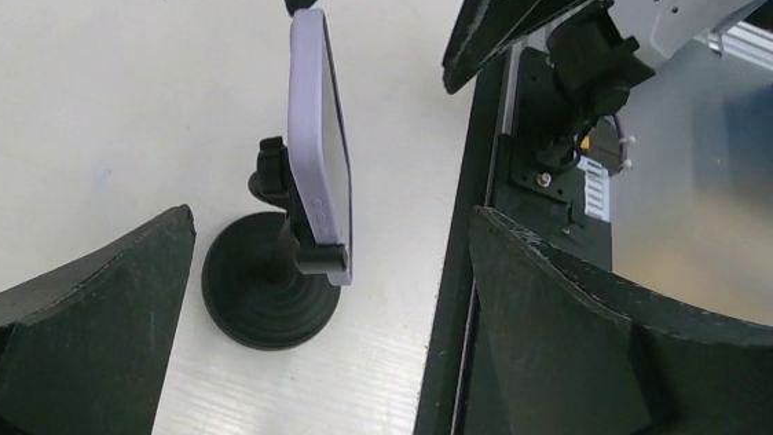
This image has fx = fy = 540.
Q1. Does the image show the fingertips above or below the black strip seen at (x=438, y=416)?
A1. The fingertips appear above the black strip seen at (x=438, y=416) in the image.

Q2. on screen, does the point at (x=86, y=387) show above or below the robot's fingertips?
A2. In the image, the point at (x=86, y=387) is below the robot's fingertips.

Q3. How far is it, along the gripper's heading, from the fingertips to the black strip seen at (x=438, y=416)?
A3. Looks like 2.8 cm.

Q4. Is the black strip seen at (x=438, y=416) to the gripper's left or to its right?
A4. Easy: right.

